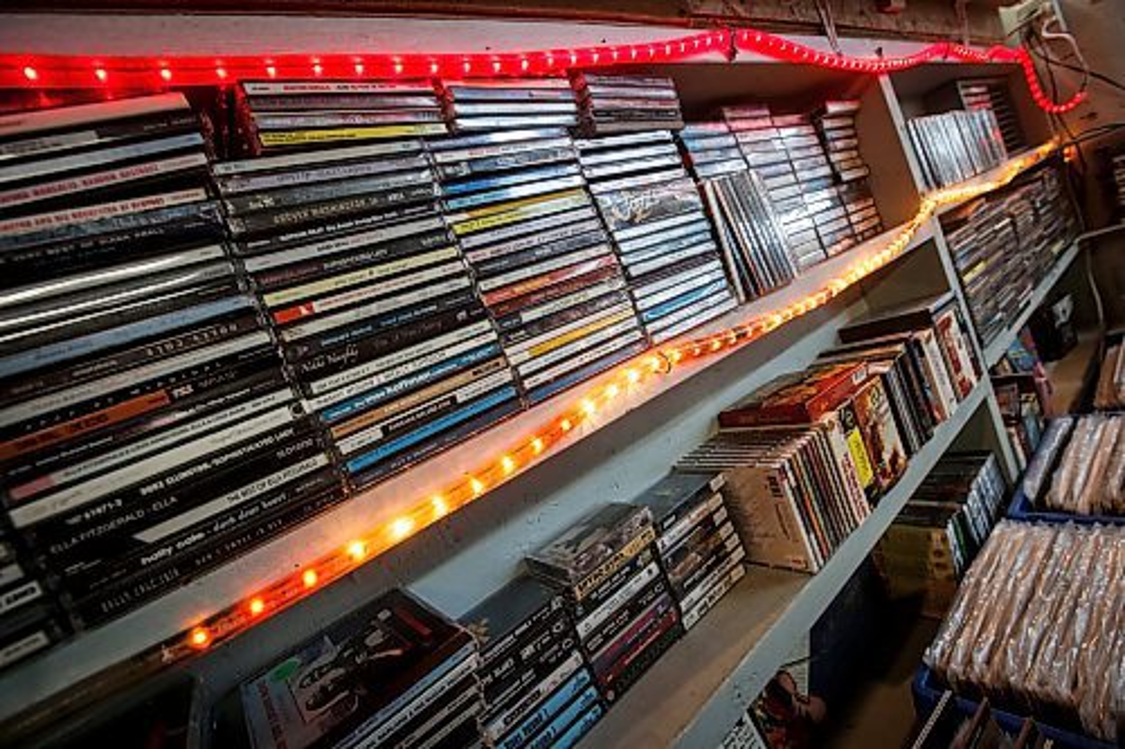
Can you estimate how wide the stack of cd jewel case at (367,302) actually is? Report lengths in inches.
5.0
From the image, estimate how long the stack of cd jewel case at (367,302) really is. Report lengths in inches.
8.3
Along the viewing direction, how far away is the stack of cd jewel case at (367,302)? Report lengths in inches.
16.9
